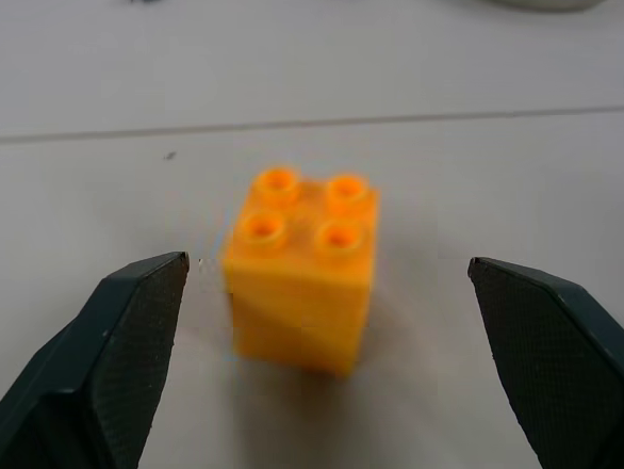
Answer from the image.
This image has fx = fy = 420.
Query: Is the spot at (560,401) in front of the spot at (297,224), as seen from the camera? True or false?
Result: true
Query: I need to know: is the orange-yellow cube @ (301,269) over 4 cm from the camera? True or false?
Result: true
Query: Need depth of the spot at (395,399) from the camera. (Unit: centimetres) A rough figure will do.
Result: It's about 10 cm away.
